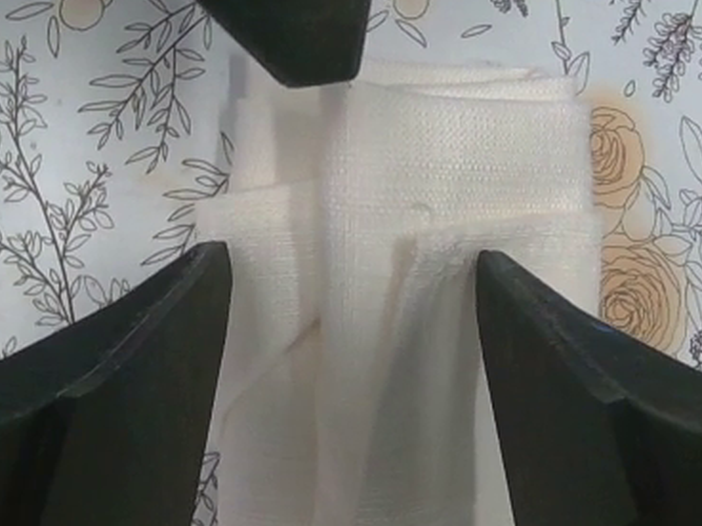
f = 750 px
The depth of the cream-white soft cloth napkin at <365, 513> is 14 cm.
